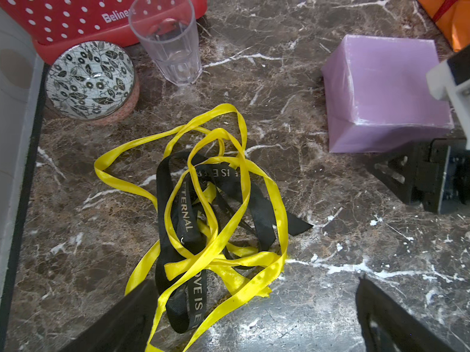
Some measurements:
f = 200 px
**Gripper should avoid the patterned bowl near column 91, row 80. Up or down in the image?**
down

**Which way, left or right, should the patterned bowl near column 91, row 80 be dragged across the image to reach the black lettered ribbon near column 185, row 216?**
right

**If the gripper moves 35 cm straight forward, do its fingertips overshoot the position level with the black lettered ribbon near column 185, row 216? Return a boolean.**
true

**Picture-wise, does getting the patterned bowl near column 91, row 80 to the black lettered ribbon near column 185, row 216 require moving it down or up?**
down

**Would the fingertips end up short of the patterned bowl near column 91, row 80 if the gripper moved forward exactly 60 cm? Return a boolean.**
false

